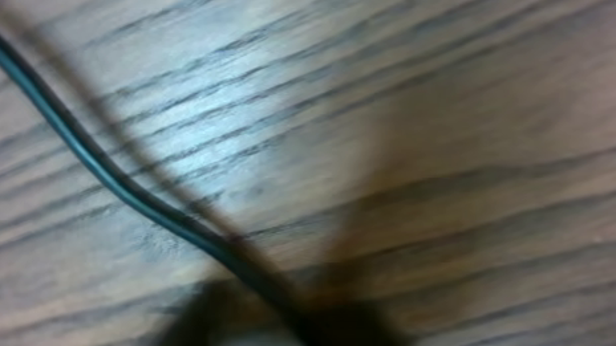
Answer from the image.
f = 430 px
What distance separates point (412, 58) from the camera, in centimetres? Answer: about 8.9 centimetres
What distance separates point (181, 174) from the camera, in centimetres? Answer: about 9.4 centimetres
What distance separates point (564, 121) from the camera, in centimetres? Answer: about 9.1 centimetres
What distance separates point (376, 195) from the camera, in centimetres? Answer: about 9.4 centimetres
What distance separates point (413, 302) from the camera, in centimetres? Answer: about 9.8 centimetres
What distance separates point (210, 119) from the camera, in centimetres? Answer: about 9.2 centimetres
